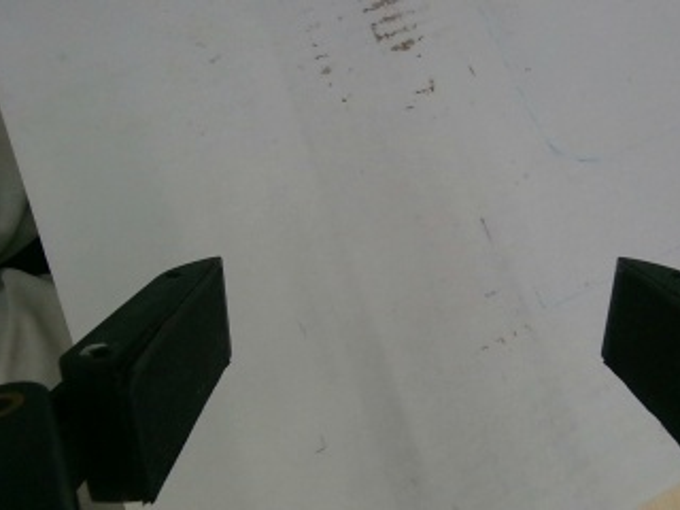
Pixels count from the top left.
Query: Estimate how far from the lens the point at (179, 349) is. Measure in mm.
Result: 78 mm
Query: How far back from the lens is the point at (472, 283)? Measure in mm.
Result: 266 mm
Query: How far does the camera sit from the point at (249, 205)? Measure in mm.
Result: 269 mm
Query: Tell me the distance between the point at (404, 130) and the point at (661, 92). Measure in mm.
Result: 185 mm
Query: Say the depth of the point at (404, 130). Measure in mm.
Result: 284 mm
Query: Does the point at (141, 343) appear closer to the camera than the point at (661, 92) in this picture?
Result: Yes
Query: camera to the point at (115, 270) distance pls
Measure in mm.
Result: 258 mm
